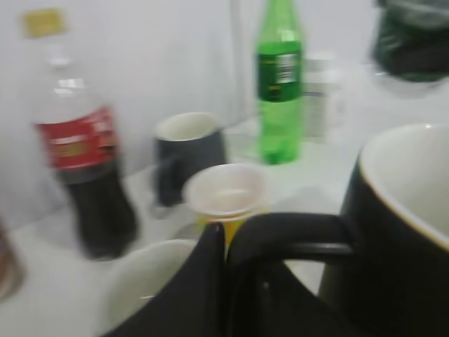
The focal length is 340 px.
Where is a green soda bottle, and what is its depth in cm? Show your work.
Position in the image: (279, 45)
Opposite edges: (258, 81), (301, 81)
Apparent size = 301 - 258 = 43 px
True size ~ 5.5 cm
Depth = focal length * true size / apparent size = 340 * 5.5 / 43 = 43.5 cm
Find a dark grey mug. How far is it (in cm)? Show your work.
Position in the image: (200, 149)
Opposite edges: (157, 162), (225, 155)
Apparent size = sqrt((225 - 157)**2 + (162 - 155)**2) = 68 px
True size ~ 8.7 cm
Depth = focal length * true size / apparent size = 340 * 8.7 / 68 = 43.5 cm
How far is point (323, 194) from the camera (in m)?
0.425
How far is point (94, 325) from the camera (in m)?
0.291
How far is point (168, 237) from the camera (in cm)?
37.9
